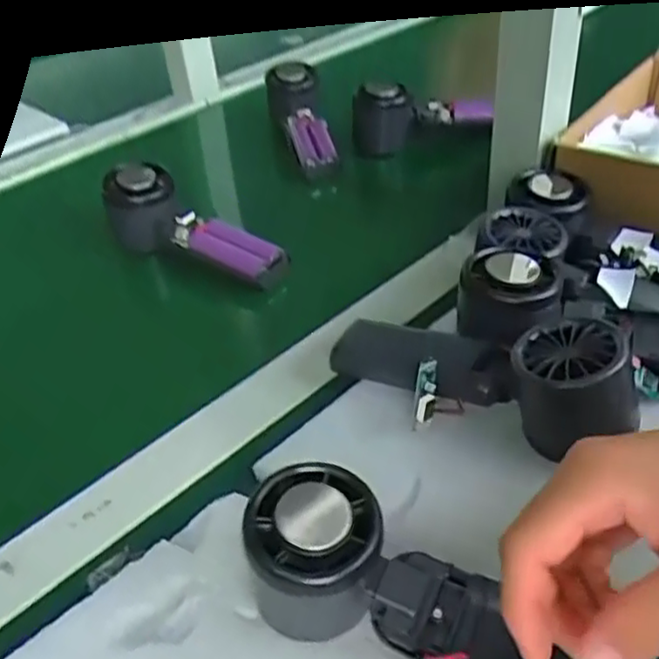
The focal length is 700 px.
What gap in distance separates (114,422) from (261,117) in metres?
0.360

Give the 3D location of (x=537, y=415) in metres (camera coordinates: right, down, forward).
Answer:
(0.101, 0.042, 0.341)

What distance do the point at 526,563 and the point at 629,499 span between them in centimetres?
4.0

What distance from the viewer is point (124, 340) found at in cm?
57.2

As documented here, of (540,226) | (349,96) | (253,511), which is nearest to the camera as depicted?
(253,511)

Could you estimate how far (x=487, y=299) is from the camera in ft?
1.245

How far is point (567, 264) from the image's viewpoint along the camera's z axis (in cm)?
42.7

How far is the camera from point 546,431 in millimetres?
340

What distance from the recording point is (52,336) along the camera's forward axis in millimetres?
583

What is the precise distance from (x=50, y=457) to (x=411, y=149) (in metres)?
0.434

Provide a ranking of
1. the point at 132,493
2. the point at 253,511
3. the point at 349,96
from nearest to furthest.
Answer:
the point at 253,511 < the point at 132,493 < the point at 349,96

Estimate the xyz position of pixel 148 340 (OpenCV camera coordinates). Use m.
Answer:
(-0.147, 0.009, 0.569)

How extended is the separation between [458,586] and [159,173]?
0.401 metres

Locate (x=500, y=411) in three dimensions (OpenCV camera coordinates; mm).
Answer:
(89, 43, 363)

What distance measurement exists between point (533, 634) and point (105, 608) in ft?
0.607

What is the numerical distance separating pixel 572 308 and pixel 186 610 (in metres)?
0.263

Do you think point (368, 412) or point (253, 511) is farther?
point (368, 412)

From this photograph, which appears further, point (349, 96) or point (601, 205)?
point (349, 96)

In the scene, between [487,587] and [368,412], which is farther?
[368,412]

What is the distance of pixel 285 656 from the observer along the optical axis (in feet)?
0.947

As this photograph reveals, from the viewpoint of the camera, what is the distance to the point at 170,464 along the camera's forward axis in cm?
38.9

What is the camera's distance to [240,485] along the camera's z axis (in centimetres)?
36.4

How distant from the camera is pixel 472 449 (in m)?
0.364
